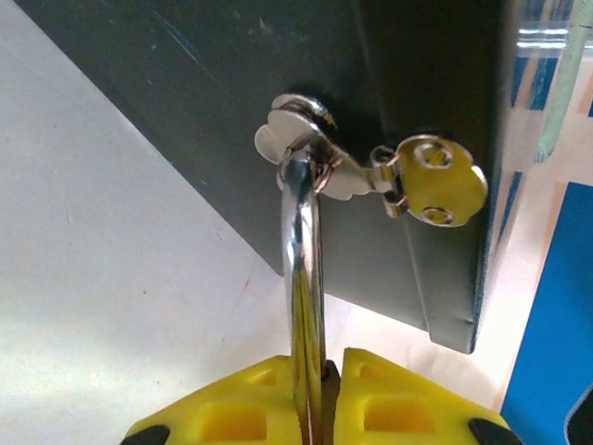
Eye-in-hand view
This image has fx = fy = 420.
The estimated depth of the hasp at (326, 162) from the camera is 6.7 cm.
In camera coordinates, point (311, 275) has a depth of 6.3 cm.
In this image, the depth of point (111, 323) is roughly 11.6 cm.
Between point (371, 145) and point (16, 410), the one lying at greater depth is point (16, 410).
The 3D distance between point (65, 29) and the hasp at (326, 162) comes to 5.4 cm.
